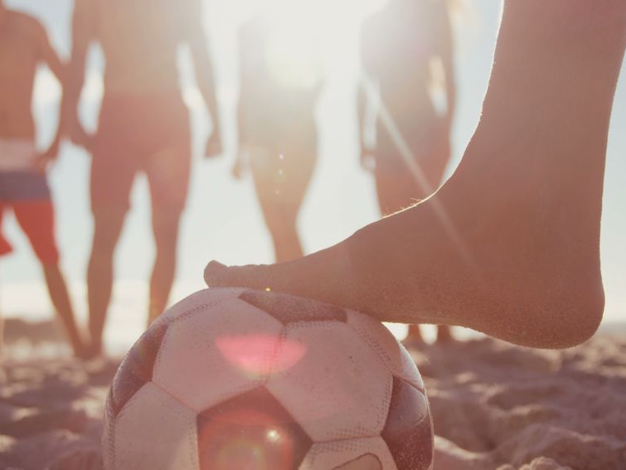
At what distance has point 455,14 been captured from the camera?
178 inches

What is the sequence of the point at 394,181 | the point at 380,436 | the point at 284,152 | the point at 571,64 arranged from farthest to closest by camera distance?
the point at 394,181
the point at 284,152
the point at 571,64
the point at 380,436

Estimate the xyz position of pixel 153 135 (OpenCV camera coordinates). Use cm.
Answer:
(-92, -57, 367)

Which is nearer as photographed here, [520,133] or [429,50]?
[520,133]

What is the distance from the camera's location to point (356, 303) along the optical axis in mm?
1610

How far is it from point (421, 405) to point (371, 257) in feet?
1.25

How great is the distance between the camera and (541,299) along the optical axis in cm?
166

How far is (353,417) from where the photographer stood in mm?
1301

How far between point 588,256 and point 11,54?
163 inches

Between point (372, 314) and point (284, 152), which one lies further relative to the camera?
point (284, 152)

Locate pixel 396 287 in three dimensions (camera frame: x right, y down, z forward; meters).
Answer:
(0.21, 0.13, 1.62)

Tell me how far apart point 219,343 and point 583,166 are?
3.29 ft

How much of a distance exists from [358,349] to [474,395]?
1.30 m

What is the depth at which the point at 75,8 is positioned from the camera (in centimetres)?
381

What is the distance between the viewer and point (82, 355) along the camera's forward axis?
4247mm

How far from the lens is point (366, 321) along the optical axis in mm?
1550

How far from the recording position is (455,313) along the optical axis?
1.69 metres

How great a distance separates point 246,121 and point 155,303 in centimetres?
122

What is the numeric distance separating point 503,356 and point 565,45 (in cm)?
243

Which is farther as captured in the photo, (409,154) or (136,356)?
(409,154)

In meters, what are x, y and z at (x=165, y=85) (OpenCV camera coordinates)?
(-0.87, -0.88, 3.74)

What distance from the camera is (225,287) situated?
160 centimetres

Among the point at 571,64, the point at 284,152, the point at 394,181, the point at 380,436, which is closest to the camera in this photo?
the point at 380,436
